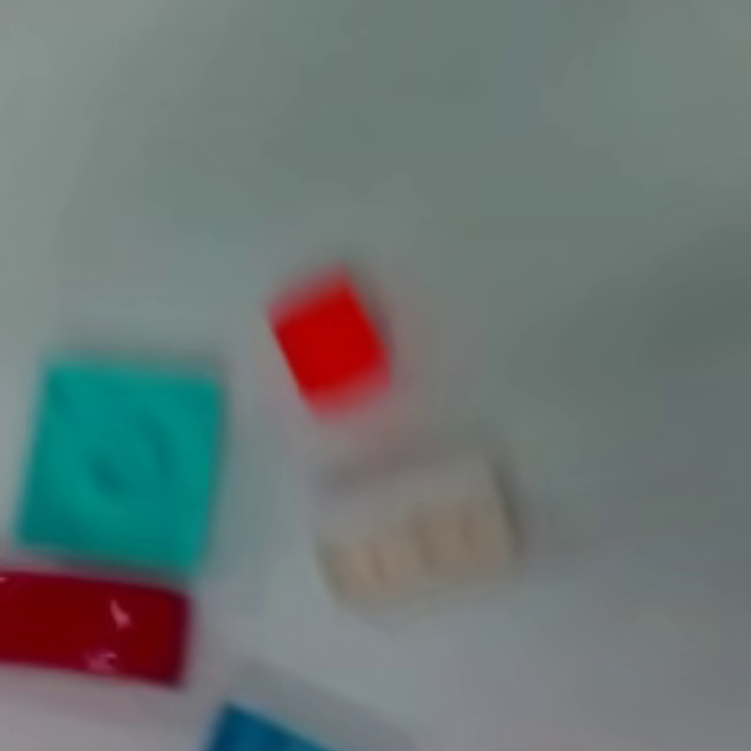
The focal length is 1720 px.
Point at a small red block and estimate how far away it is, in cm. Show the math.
Location: (35, 618)
Opposite edges: (37, 664), (47, 573)
Span in the image = √((47 − 37)² + (664 − 573)²) = 92 px
Actual span ≈ 1.5 cm
Depth = focal length × actual span ÷ span in the image = 1720 × 1.5 ÷ 92 = 28.0 cm
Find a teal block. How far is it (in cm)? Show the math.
Location: (123, 462)
Opposite edges: (108, 561), (138, 361)
Span in the image = √((138 − 108)² + (561 − 361)²) = 202 px
Actual span ≈ 3.4 cm
Depth = focal length × actual span ÷ span in the image = 1720 × 3.4 ÷ 202 = 29.0 cm
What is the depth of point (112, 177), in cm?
32.1
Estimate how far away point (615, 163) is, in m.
0.307
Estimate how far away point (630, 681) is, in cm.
27.9
